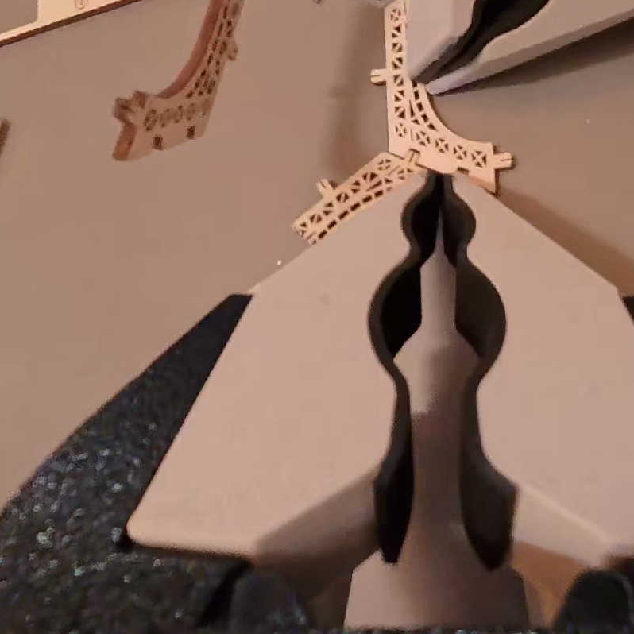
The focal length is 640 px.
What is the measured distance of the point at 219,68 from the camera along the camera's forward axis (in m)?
0.14

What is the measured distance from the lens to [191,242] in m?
0.18

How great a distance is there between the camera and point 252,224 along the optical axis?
0.575 feet

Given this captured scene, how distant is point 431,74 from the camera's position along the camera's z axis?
0.472 ft

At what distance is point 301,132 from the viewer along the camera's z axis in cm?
17.0

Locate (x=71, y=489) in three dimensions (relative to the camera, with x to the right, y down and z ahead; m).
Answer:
(-0.025, 0.018, 0.078)

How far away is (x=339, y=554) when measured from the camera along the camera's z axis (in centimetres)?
7.4

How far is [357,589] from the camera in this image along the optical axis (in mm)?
156

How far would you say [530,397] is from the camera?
7.8 cm

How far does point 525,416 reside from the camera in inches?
2.99
